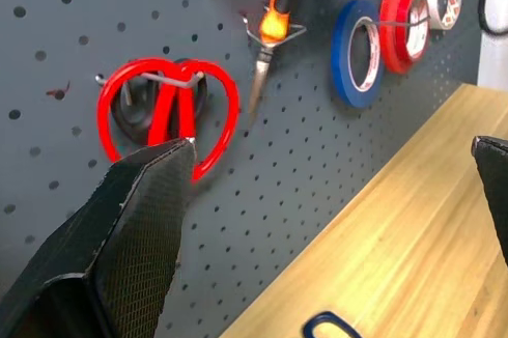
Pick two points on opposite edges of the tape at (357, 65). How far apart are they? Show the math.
Physical size ≈ 11.1 cm
Opposite edges: (357, 0), (357, 107)
Size in the image = 107 − 0 = 107 px
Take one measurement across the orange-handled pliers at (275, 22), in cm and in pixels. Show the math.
Physical size ≈ 2.2 cm
Opposite edges: (261, 21), (290, 25)
Size in the image = √((290 − 261)² + (25 − 21)²) = 29 px
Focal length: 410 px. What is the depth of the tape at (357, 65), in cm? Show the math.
Depth = focal length × physical size ÷ size in the image = 410 × 11.1 ÷ 107 = 42.5 cm
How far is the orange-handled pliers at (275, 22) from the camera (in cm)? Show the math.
Depth = focal length × physical size ÷ size in the image = 410 × 2.2 ÷ 29 = 31.1 cm
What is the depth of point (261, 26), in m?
0.314
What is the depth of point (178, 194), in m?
0.092
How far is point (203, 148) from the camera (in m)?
0.312
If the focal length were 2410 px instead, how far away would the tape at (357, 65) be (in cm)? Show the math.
Depth = focal length × physical size ÷ size in the image = 2410 × 11.1 ÷ 107 = 250.0 cm
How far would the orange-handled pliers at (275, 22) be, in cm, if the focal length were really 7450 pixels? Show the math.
Depth = focal length × physical size ÷ size in the image = 7450 × 2.2 ÷ 29 = 565.2 cm
